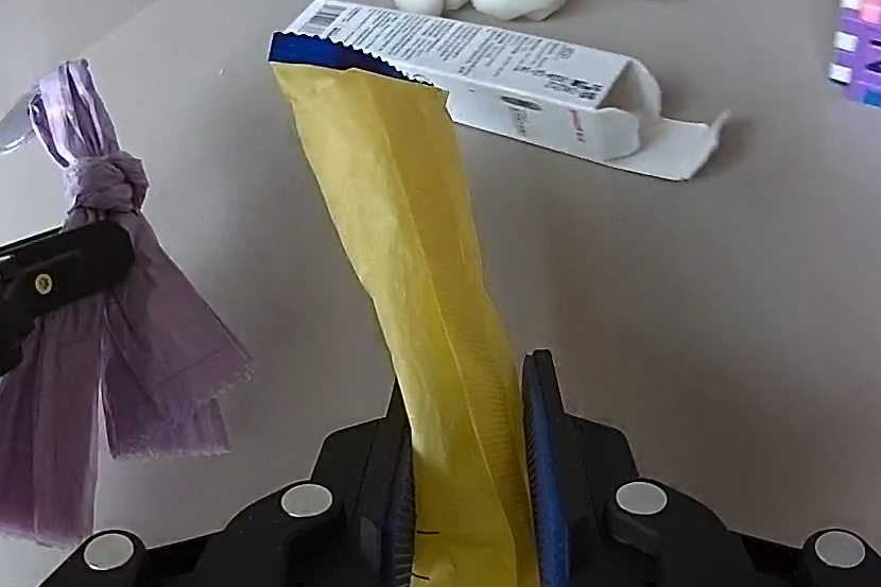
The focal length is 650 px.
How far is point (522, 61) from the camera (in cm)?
19.9
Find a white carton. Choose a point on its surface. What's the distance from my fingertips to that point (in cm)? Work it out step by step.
Where the fingertips would meet: pixel (482, 394), depth ≈ 12.9 cm
White carton: pixel (525, 86), depth ≈ 19.2 cm
Forward = object depth − fingertip depth = 19.2 − 12.9 = 6.3 cm
Right of the fingertips ≈ 1.4 cm
Down from the fingertips ≈ -7.5 cm
Distance = √(forward² + right² + down²) = √(6.3² + 1.4² + (-7.5)²) = 9.9 cm
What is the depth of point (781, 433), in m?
0.136
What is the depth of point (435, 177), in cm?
12.1
